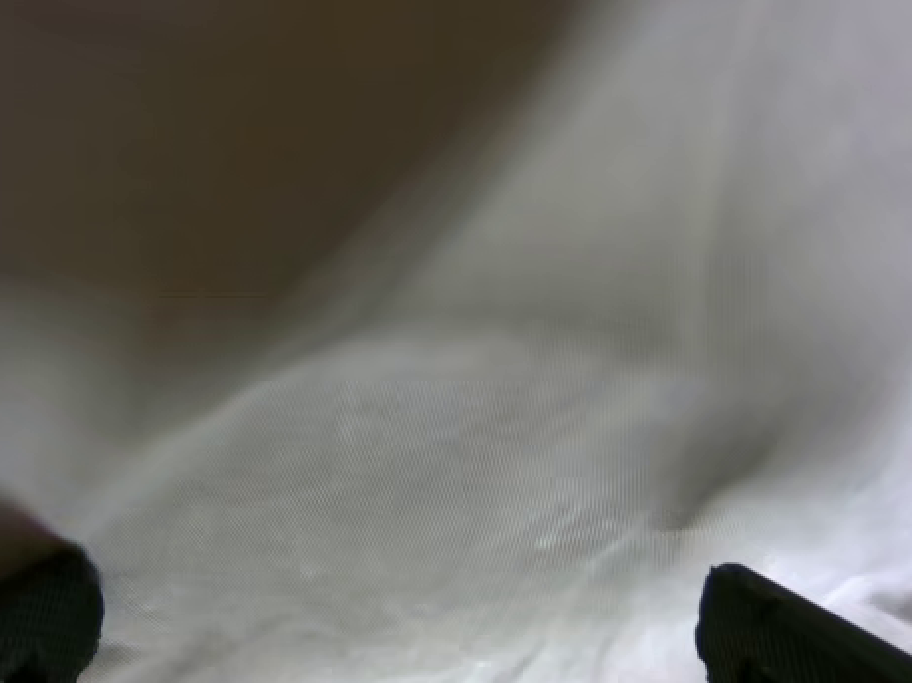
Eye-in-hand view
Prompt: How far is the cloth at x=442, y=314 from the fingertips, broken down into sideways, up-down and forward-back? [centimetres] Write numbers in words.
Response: Right by one centimetre / up by four centimetres / back by zero centimetres.

